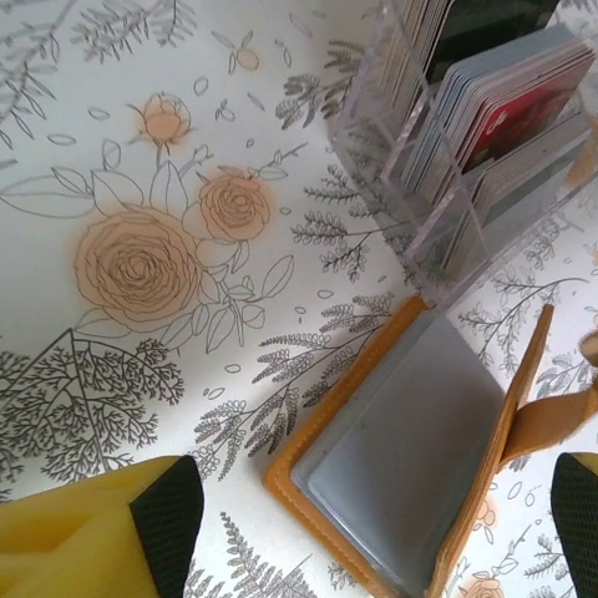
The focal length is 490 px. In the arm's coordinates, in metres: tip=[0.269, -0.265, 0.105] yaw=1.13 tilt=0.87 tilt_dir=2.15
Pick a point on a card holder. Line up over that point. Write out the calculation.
Card holder: at (394, 467)
Going straight down, the gripper lands at: (238, 456)
Error right in the picture ≈ 0.052 m
Error up in the picture ≈ -0.005 m
Picture right, in the arm's axes = (cos(yaw), sin(yaw)) = (cos(1.13), sin(1.13)) = (0.427, 0.904)
Picture up, in the arm's axes = (-sin(yaw), cos(yaw)) = (-0.904, 0.427)
Move = error right × picture right + error up × picture up = 0.052 × (0.427, 0.904) + (-0.005) × (-0.904, 0.427) = (0.027, 0.045) m
Goal = tip + move = (0.269, -0.265) + (0.027, 0.045) = (0.296, -0.220) m
Distance to move = √(0.027² + 0.045²) = 0.052 m
Lined up before moving (within 0.02 m)? 0.052 ≥ 0.02, so no
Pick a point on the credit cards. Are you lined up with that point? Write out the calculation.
Credit cards: at (512, 118)
Going straight down, the gripper lands at: (238, 456)
Error right in the picture ≈ 0.081 m
Error up in the picture ≈ 0.124 m
Picture right, in the arm's axes = (cos(yaw), sin(yaw)) = (cos(1.13), sin(1.13)) = (0.427, 0.904)
Picture up, in the arm's axes = (-sin(yaw), cos(yaw)) = (-0.904, 0.427)
Move = error right × picture right + error up × picture up = 0.081 × (0.427, 0.904) + 0.124 × (-0.904, 0.427) = (-0.078, 0.126) m
Goal = tip + move = (0.269, -0.265) + (-0.078, 0.126) = (0.191, -0.139) m
Distance to move = √((-0.078)² + 0.126²) = 0.148 m
Lined up (within 0.02 m)? 0.148 ≥ 0.02, so no
